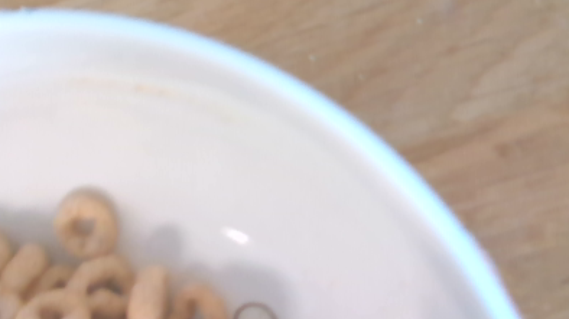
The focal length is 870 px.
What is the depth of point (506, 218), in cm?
16.2
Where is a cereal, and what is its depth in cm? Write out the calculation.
Location: (85, 223)
Edges: (74, 191), (96, 256)
Size in the image = √((96 - 74)² + (256 - 191)²) = 69 px
Physical size ≈ 1.3 cm
Depth = focal length · physical size / size in the image = 870 · 1.3 / 69 = 16.4 cm
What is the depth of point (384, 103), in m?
0.167
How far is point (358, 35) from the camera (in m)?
0.169
